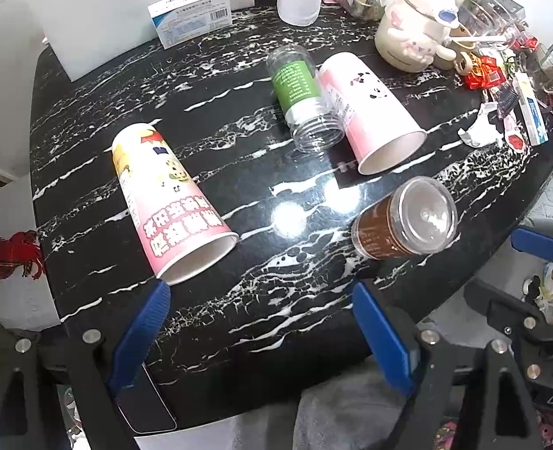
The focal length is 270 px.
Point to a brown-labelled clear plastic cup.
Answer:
(404,224)

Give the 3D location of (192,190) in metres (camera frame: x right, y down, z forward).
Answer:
(-0.077, -0.031, 0.235)

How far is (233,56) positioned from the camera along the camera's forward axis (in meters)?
0.331

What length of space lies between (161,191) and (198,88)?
0.185 meters

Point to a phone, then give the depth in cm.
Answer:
(145, 401), 24.8 cm

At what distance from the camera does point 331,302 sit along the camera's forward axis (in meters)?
0.284

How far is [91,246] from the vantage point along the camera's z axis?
28.0 cm

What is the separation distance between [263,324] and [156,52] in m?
0.421

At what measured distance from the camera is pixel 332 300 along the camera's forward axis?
285mm

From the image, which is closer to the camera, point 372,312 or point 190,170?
point 372,312

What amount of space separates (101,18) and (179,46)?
14.4 cm

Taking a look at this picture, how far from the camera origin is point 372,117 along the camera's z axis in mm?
240

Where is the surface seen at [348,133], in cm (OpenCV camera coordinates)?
(7.9, -9.8, 27.3)

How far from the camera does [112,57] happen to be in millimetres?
323

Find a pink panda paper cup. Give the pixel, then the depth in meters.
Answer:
(372, 113), 0.241 meters

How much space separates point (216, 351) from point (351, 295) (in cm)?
16.2

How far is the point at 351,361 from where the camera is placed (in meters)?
0.275

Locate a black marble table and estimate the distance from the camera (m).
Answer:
(223, 318), 0.277 m

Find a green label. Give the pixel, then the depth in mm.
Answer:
[300, 95], 260 mm

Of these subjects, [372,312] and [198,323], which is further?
[198,323]

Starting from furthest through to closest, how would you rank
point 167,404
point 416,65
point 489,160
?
point 489,160 > point 416,65 > point 167,404

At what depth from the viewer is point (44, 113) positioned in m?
0.307

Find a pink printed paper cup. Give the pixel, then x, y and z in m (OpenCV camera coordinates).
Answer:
[169,198], at (-0.092, -0.022, 0.217)
